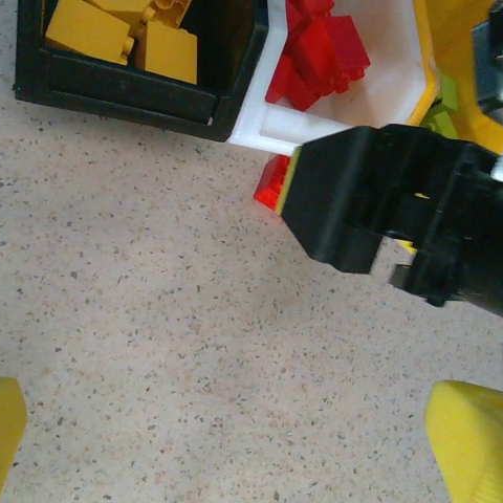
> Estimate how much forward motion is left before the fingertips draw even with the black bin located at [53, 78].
Roughly 15.1 centimeters.
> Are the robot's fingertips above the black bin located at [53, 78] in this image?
No.
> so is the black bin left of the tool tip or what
Yes.
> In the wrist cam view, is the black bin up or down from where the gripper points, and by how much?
Up 5.8 centimeters.
